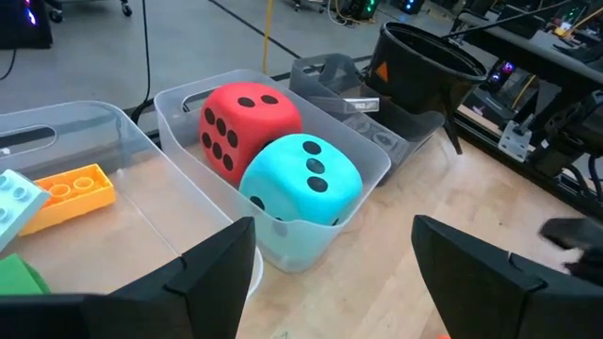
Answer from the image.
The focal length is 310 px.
Query: Question for the scene: gripper goes 9 centimetres ahead in its facing direction — is the teal die at (x=302, y=180) still beyond it?
Result: yes
Query: how far do the fingers have to go forward to get to the red die at (x=250, y=116)
Answer in cm. Roughly is fine.
Result: The red die at (x=250, y=116): 18 centimetres.
Query: Left of the end effector or right of it, where's the red die at (x=250, y=116)?
Result: Confirmed: left.
Query: Is the teal die at (x=302, y=180) on the left or right of the gripper as seen in the photo?
Result: I'm going with left.
